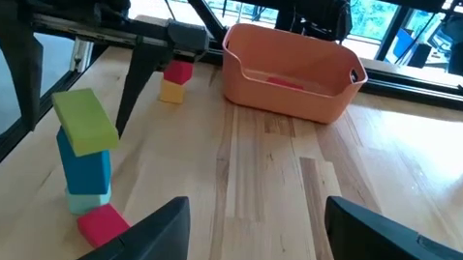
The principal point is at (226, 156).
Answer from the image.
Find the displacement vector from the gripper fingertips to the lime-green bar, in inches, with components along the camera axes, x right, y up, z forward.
[-4.1, 1.3, 3.9]
